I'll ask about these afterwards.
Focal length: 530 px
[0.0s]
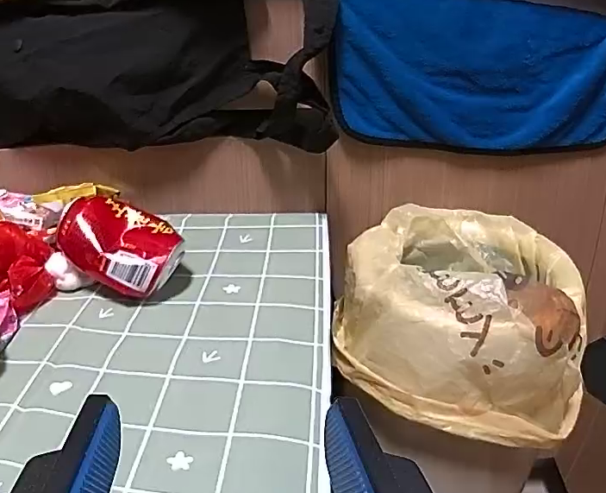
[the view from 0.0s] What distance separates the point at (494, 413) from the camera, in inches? 15.9
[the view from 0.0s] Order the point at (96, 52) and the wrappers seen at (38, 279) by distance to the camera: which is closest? wrappers seen at (38, 279)
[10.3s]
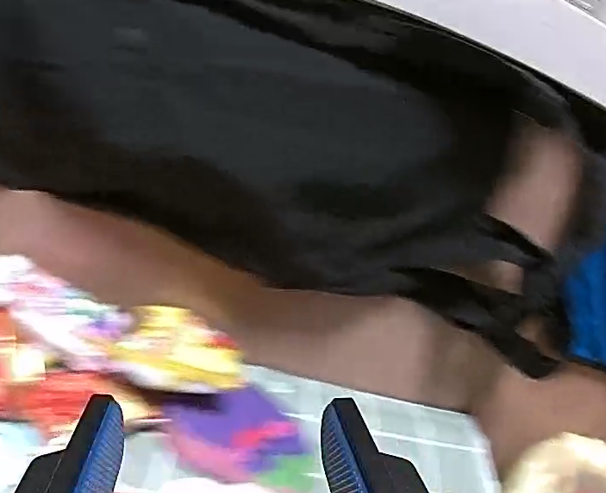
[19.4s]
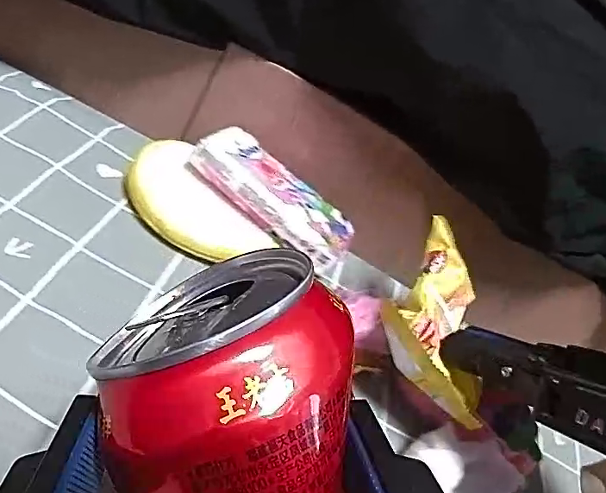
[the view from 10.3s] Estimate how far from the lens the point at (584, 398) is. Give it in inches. 17.6
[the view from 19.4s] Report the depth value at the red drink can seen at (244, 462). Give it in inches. 3.3
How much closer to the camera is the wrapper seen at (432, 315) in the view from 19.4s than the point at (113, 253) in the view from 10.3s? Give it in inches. 3.9
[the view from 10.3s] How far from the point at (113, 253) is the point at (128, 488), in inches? 6.8
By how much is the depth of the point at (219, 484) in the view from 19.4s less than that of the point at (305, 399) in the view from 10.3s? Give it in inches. 12.2
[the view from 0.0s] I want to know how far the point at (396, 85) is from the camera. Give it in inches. 21.2
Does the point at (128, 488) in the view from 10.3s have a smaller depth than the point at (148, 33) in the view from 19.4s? yes
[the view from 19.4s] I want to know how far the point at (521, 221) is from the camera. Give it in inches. 13.3
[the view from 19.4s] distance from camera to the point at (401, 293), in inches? 15.4
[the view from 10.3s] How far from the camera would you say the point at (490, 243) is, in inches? 14.2
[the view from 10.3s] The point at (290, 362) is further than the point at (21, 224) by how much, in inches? 2.2
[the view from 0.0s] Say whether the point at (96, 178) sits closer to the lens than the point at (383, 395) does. no
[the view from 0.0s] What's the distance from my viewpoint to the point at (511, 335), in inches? 15.2
